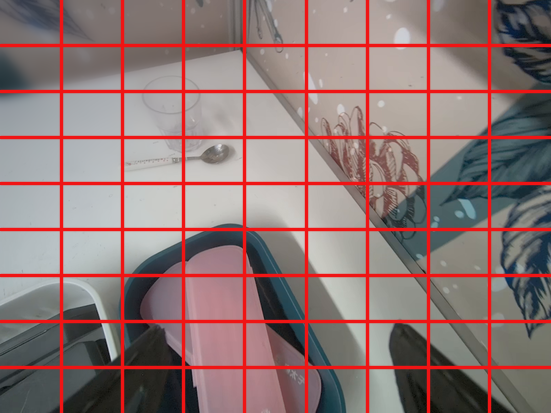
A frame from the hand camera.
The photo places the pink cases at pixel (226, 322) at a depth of 25.3 centimetres.
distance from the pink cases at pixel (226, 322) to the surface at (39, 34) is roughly 57.0 centimetres
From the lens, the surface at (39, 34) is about 41.5 centimetres away.
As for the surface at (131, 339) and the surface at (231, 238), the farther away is the surface at (231, 238).
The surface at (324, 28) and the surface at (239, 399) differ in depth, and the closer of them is the surface at (239, 399).
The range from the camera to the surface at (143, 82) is 47.9 centimetres.
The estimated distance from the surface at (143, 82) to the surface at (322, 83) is 36.9 centimetres.
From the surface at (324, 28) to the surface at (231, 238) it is 39.0 centimetres.
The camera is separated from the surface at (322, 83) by 46.9 centimetres.
